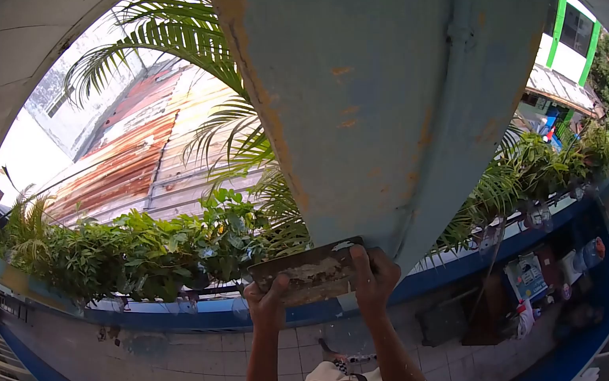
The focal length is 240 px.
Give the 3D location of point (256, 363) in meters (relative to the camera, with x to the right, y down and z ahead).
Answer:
(-0.087, 0.316, 0.360)

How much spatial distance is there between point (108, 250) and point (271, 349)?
129.4cm

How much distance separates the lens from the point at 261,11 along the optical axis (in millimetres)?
99

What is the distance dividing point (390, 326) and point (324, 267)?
158mm

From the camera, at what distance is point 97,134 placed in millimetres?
5342

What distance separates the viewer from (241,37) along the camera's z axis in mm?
108

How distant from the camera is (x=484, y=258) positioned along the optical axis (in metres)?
1.269

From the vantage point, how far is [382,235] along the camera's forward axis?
0.377m

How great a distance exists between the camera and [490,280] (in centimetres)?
134.4

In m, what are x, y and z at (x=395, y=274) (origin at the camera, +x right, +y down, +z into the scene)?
(0.143, 0.131, 0.348)

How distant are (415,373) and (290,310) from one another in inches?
81.13

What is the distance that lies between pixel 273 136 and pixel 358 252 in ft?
0.817

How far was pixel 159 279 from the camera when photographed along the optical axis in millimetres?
1094

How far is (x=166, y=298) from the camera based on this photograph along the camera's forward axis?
124.5 centimetres

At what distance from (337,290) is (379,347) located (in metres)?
0.132

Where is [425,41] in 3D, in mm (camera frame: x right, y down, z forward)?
(78, -97, 122)

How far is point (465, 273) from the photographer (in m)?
1.422
